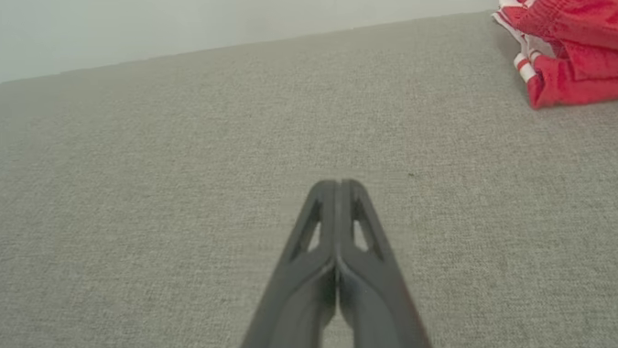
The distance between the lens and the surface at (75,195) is 282 mm.
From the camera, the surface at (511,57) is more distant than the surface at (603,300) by 135 mm.
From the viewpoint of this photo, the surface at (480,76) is 280 mm away.
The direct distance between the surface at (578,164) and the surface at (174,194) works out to 211 mm.
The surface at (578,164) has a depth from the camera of 204 mm.
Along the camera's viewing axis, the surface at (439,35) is 348 mm out.
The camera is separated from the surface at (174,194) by 259 mm.
